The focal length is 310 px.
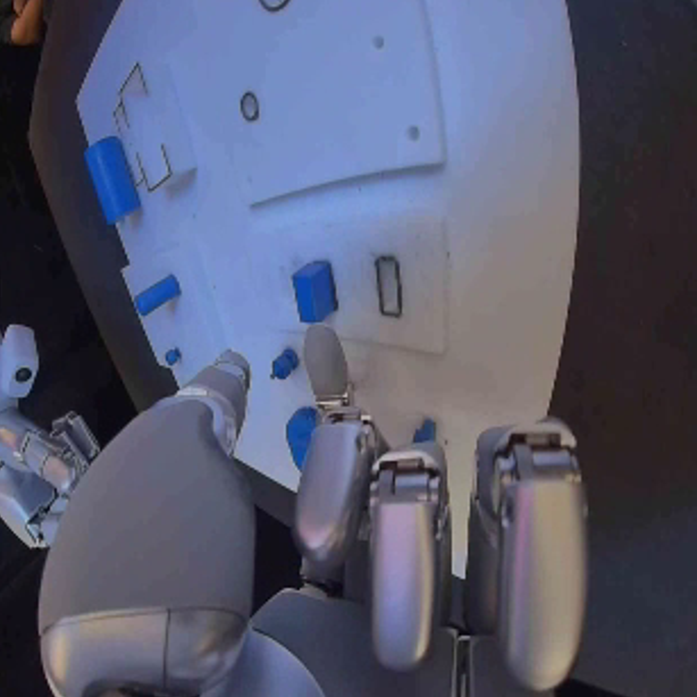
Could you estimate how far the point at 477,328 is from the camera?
0.483 feet

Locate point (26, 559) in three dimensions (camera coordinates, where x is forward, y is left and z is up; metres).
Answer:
(0.522, 1.030, -0.505)

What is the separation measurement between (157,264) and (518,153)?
269 millimetres

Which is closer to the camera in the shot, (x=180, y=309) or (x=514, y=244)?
(x=514, y=244)

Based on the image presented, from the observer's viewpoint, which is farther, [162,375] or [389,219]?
[162,375]

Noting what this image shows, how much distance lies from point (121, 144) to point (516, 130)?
26.7 cm

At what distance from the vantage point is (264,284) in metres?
0.195

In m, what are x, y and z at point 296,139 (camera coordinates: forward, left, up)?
(0.142, 0.023, 0.084)

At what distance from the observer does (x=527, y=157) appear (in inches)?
4.25

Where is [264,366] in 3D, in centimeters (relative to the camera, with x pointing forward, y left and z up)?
(23.9, 6.6, -1.1)

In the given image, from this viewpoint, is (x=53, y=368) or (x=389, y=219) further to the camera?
(x=53, y=368)

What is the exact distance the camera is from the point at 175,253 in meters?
0.224

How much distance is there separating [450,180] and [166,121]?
168 mm

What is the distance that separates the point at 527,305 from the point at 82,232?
1.694 ft

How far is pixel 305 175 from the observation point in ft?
0.485

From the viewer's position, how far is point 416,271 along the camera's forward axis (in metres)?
0.146

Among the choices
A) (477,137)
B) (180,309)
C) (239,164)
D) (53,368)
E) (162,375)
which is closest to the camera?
(477,137)

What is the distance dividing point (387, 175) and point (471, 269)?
50mm

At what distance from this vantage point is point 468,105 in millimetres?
109

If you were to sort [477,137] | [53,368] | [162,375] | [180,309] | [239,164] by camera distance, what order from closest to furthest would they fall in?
[477,137], [239,164], [180,309], [162,375], [53,368]

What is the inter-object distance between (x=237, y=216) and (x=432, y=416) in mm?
154

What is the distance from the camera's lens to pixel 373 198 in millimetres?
142

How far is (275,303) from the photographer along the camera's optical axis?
19.8 centimetres
